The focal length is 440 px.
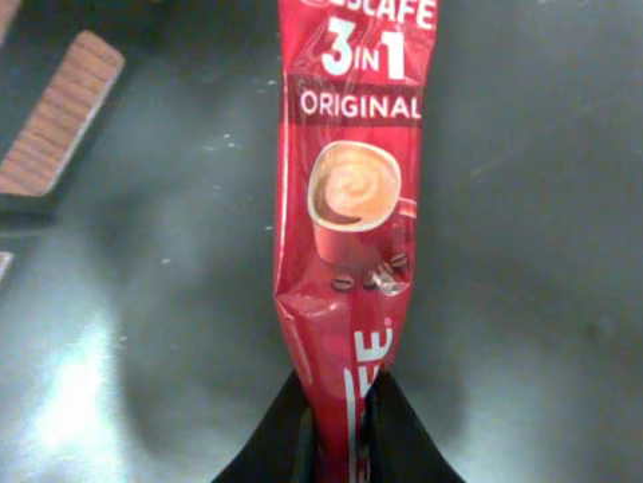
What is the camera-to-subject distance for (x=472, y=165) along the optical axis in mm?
97

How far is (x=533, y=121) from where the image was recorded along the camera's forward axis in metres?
0.10

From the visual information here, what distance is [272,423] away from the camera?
0.228ft

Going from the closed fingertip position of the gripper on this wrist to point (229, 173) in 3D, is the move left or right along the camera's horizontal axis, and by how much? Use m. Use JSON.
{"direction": "left", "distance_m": 0.025}

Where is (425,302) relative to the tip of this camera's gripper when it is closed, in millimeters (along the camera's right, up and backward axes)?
(20, 20, -4)

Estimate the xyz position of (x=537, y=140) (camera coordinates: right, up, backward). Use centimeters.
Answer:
(5.0, 2.3, -9.7)

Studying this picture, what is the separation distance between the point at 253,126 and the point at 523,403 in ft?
0.30

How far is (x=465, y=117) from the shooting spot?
0.10m

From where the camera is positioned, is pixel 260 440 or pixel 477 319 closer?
pixel 260 440

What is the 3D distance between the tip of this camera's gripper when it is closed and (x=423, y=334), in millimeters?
24

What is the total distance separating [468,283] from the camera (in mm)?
99

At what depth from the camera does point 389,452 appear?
0.06m

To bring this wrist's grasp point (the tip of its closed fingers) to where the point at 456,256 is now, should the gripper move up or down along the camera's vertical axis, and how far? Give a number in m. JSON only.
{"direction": "up", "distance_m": 0.030}

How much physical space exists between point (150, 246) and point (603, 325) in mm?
108

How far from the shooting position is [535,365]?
10.1 centimetres

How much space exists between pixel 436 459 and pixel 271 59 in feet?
0.28

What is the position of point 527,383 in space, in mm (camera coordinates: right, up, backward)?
(49, -34, -101)

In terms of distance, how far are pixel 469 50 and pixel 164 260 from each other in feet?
0.27

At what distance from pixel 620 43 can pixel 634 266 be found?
0.170ft

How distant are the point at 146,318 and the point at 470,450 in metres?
0.08

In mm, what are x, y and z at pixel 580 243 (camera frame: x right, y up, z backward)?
(61, 0, -99)

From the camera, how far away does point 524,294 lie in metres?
0.10

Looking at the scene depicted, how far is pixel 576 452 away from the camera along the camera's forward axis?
0.337 feet

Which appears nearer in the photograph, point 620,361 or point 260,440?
point 260,440

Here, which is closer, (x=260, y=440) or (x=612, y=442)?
(x=260, y=440)
